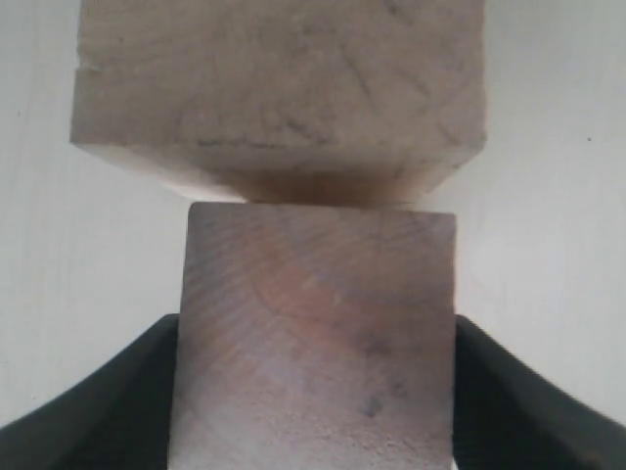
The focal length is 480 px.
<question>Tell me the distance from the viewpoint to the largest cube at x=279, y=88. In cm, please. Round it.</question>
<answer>around 9 cm</answer>
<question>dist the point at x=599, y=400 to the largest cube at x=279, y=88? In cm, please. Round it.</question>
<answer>around 14 cm</answer>
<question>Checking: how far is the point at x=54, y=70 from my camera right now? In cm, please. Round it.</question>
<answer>around 18 cm</answer>
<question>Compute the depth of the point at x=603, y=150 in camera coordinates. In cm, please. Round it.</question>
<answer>around 16 cm</answer>
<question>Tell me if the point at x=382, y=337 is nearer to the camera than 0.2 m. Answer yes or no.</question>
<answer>yes</answer>
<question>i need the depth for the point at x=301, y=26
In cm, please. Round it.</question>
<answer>around 9 cm</answer>
